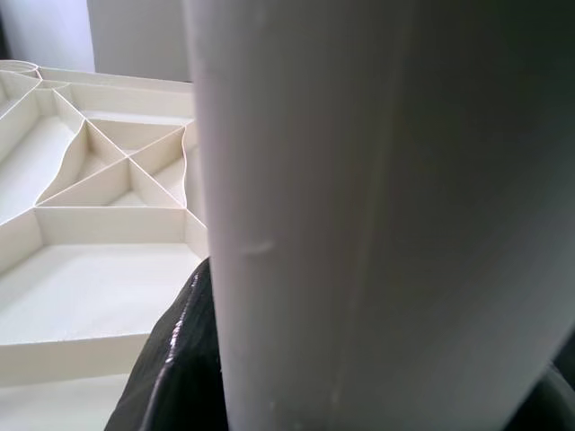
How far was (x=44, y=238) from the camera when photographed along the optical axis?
251 millimetres

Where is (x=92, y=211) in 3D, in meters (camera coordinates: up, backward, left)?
(0.001, -0.246, 0.134)

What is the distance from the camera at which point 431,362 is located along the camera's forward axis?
55 millimetres

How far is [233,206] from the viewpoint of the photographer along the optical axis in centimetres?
5.2

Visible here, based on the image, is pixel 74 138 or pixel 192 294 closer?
pixel 192 294

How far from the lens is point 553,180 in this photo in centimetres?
4.4

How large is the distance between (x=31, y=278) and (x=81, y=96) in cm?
26.9

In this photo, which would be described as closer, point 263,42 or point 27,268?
point 263,42

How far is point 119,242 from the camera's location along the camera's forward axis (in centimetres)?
26.5

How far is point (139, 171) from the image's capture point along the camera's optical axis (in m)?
0.300

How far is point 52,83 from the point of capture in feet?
1.344

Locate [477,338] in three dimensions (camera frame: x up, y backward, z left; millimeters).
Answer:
(-19, -54, -28)

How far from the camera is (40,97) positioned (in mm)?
398

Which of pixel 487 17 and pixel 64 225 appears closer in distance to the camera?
pixel 487 17

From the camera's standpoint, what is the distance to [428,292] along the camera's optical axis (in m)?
0.049

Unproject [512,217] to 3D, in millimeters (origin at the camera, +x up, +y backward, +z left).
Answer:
(-1, -46, -28)

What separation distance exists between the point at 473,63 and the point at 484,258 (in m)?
0.024

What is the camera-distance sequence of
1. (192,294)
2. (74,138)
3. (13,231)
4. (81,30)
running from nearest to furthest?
(192,294) → (13,231) → (74,138) → (81,30)

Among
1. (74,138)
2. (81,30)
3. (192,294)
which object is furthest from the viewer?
(81,30)

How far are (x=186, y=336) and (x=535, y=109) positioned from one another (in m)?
0.060

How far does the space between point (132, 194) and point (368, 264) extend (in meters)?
0.302
